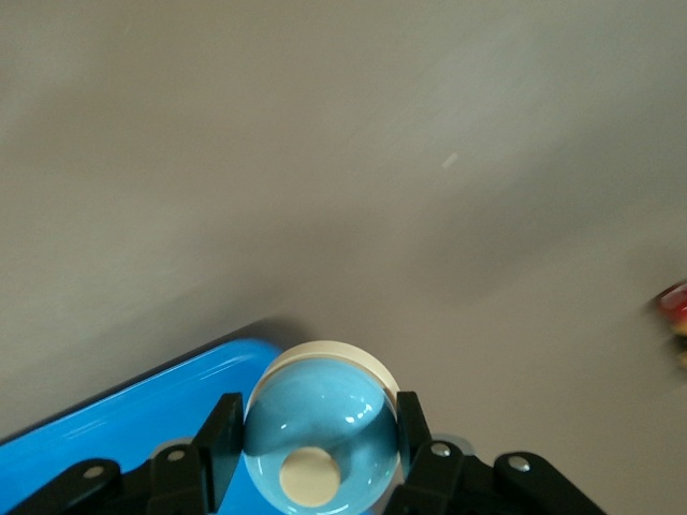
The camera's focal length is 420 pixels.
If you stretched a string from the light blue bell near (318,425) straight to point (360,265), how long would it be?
approximately 194 mm
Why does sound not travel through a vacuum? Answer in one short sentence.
Sound needs a material such as air, water or a solid to carry its vibrations.
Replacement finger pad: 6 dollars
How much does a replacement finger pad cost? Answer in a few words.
6 dollars
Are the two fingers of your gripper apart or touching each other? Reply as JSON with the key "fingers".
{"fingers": "apart"}
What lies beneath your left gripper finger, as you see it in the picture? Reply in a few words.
A bright blue object with a rounded corner
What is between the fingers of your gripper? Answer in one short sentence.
A shiny, rounded light blue object with a cream rim and a cream circle is between my fingers.
